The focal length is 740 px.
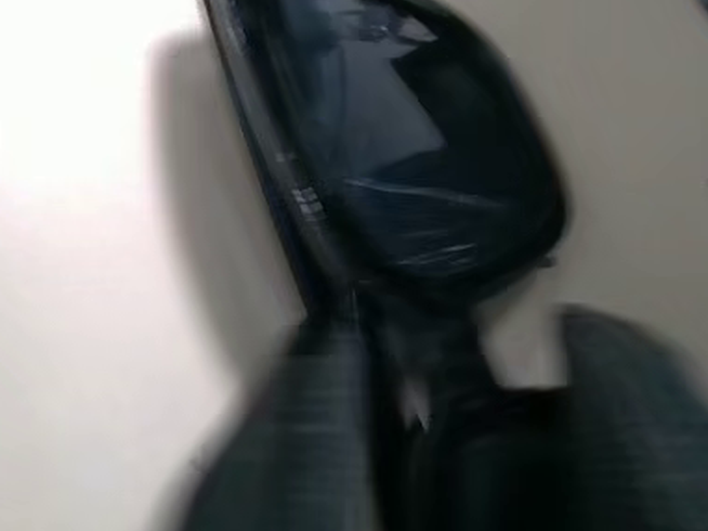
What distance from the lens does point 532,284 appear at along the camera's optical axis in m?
0.107

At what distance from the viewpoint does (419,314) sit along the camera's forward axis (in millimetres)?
94

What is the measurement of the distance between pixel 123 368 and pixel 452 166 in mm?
53

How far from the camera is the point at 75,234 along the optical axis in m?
0.105

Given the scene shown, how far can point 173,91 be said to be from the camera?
0.116 m

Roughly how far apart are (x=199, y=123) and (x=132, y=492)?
5.5cm

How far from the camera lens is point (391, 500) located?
0.090 m

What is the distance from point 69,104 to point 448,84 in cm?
5.7

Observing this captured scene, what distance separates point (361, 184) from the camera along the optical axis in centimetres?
9.9

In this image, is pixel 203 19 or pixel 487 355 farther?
pixel 203 19

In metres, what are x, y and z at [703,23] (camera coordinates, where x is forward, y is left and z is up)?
(0.134, -0.065, 0.045)

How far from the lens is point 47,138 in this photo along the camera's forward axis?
0.110m

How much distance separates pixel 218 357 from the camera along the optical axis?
0.102 meters

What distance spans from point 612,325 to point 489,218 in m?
0.023

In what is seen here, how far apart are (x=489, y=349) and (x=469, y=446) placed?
0.056ft

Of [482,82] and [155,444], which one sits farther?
[482,82]

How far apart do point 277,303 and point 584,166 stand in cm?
5.6

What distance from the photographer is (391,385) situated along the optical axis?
9.1 centimetres

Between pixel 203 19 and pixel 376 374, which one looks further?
pixel 203 19

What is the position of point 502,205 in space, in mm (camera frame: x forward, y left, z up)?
(108, -22, 9)

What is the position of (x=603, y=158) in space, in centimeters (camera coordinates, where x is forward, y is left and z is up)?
(12.2, -4.2, 1.8)
